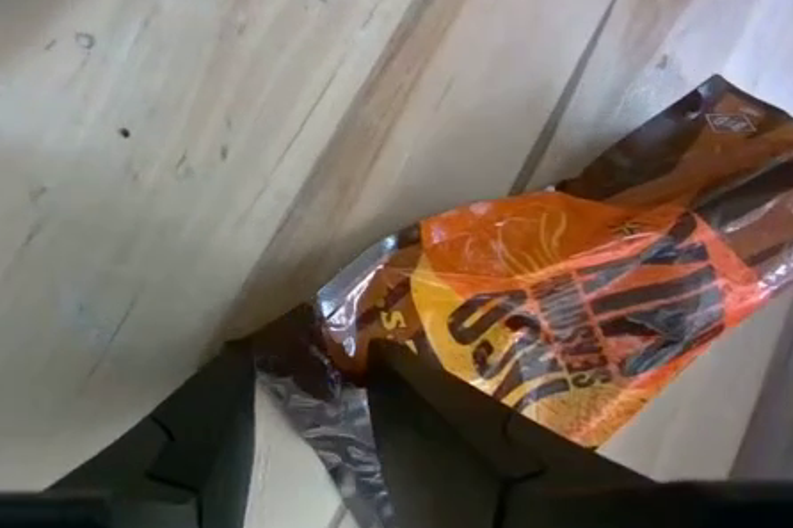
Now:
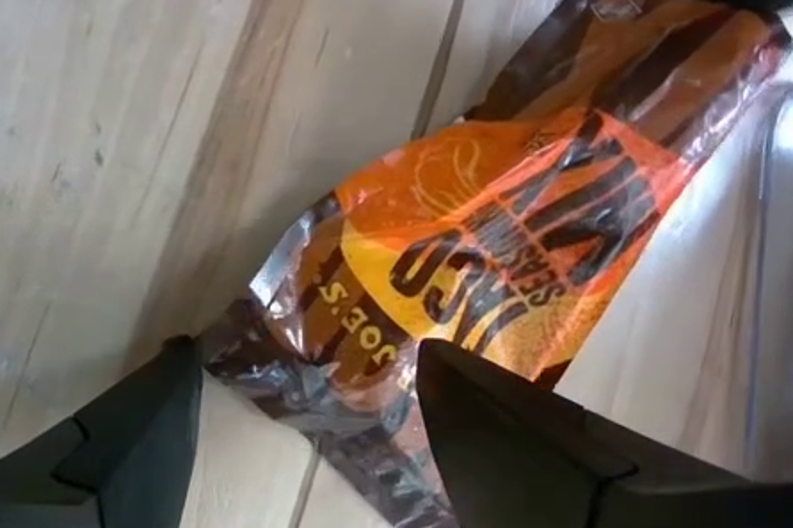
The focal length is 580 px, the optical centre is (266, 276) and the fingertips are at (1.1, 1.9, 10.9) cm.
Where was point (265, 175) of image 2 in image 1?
[372, 197]
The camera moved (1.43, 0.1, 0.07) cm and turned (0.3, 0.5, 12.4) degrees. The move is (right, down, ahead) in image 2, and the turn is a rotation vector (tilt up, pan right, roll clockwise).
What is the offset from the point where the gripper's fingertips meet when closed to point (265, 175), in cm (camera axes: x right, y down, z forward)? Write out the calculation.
Same point in image 1: (372, 197)
Lens distortion: small
Corrected for the turn = (372, 197) rotated by (-0.3, -0.5, -12.4) degrees = (348, 180)
Shift in x = 348 − 265 = 83 px
Pixels from centre = 348 − 266 = 82 px
Depth = (focal length × move right − pixels from centre × move ahead) / shift = (580 × 1.43 − 82 × 0.07) / 83 = (829.4 − 5.74) / 83 = 823.66 / 83 = 9.9 cm
Right of the camera = (x − centre x) × depth / focal length = (265 − 266) × 9.9 / 580 = 0.0 cm
Down from the camera = (y − centre y) × depth / focal length = (175 − 276) × 9.9 / 580 = -1.7 cm
Offset = (right, down, depth) − fingertips = (0.0, -1.7, 9.9) − (1.1, 1.9, 10.9) = (-1.1, -3.6, -1.0) cm
Between the fingers? no
